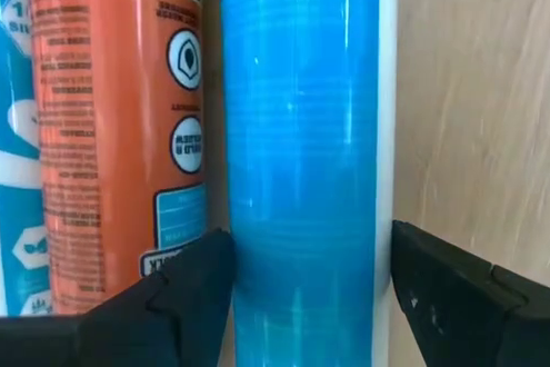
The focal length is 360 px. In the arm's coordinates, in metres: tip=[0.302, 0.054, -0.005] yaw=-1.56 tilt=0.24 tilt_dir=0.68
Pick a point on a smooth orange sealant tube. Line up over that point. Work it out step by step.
Smooth orange sealant tube: at (115, 16)
Going straight down, the gripper lands at: (308, 233)
Gap right in the image ≈ -0.041 m
Gap up in the image ≈ 0.058 m
Image right, in the arm's axes = (cos(yaw), sin(yaw)) = (cos(-1.56), sin(-1.56)) = (0.011, -1.000)
Image up, in the arm's axes = (-sin(yaw), cos(yaw)) = (1.000, 0.011)
Move = gap right × image right + gap up × image up = -0.041 × (0.011, -1.000) + 0.058 × (1.000, 0.011) = (0.058, 0.042) m
New position = tip + move = (0.302, 0.054) + (0.058, 0.042) = (0.360, 0.096) m
Length of the move = √(0.058² + 0.042²) = 0.072 m
Already lined up (within 0.02 m)? 0.072 ≥ 0.02, so no
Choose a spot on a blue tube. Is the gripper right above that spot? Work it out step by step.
Blue tube: at (308, 128)
Going straight down, the gripper lands at: (308, 233)
Gap right in the image ≈ 0.000 m
Gap up in the image ≈ 0.033 m
Image right, in the arm's axes = (cos(yaw), sin(yaw)) = (cos(-1.56), sin(-1.56)) = (0.011, -1.000)
Image up, in the arm's axes = (-sin(yaw), cos(yaw)) = (1.000, 0.011)
Move = gap right × image right + gap up × image up = 0.000 × (0.011, -1.000) + 0.033 × (1.000, 0.011) = (0.033, 0.000) m
New position = tip + move = (0.302, 0.054) + (0.033, 0.000) = (0.335, 0.054) m
Length of the move = √(0.033² + 0.000²) = 0.033 m
Lined up (within 0.02 m)? 0.033 ≥ 0.02, so no
